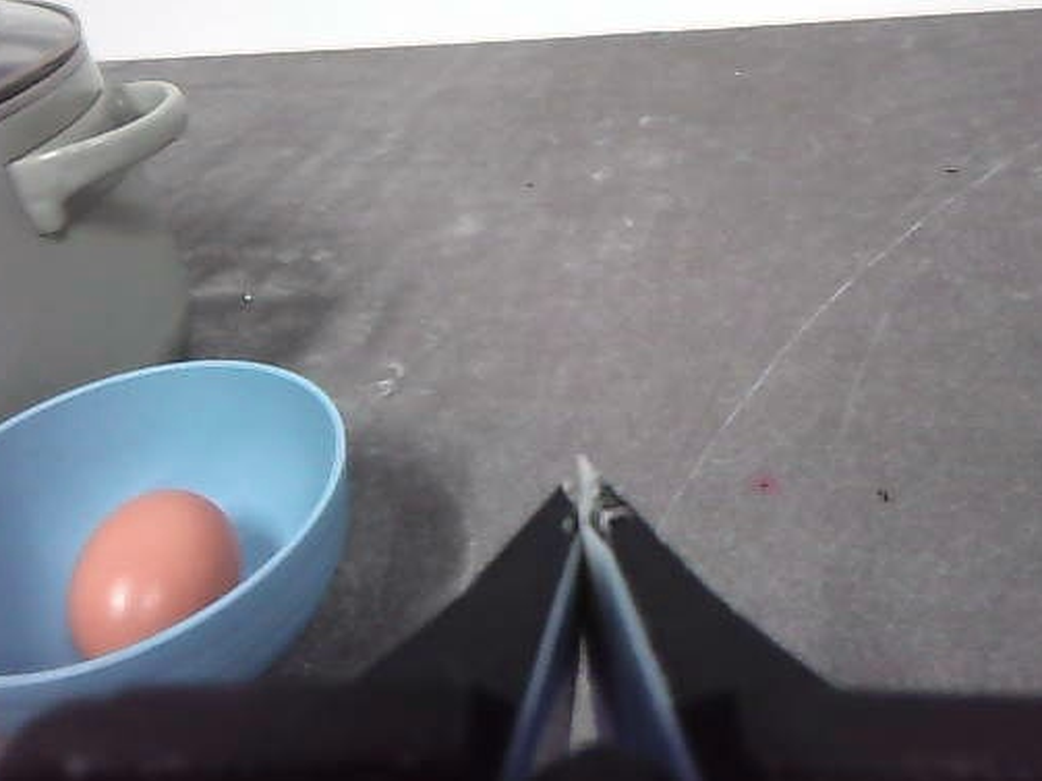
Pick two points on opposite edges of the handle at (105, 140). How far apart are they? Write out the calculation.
Real size ≈ 6.5 cm
Opposite edges: (23, 207), (173, 87)
Size in the image = sqrt((173 - 23)^2 + (207 - 87)^2) = 192 px
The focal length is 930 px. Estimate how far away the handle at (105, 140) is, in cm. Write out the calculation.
Depth = focal length * real size / size in the image = 930 * 6.5 / 192 = 31.5 cm
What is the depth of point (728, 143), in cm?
55.1
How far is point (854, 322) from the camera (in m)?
0.383
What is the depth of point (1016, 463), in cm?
30.6
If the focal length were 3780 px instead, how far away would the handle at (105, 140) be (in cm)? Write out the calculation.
Depth = focal length * real size / size in the image = 3780 * 6.5 / 192 = 128.0 cm
